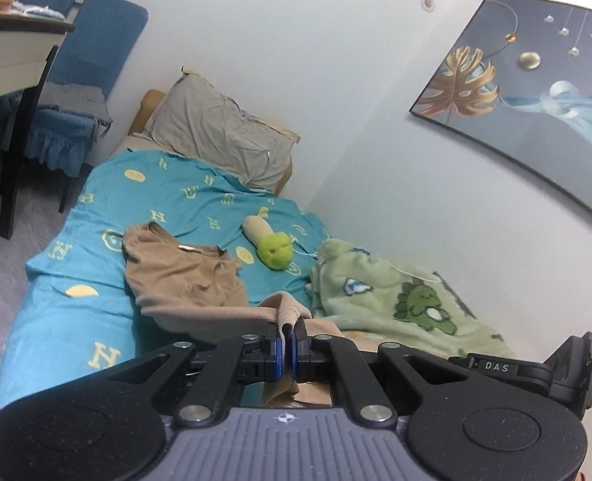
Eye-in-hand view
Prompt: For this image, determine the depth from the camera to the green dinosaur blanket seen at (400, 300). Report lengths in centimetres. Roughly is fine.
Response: Roughly 77 centimetres

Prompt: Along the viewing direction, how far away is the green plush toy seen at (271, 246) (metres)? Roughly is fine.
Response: Roughly 0.96 metres

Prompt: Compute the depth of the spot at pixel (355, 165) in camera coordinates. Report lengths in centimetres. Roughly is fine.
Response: Roughly 171 centimetres

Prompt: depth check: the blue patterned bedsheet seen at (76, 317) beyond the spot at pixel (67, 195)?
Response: Nope

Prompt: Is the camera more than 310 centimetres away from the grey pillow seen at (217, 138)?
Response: Nope

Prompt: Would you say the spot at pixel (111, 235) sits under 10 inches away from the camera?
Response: Nope

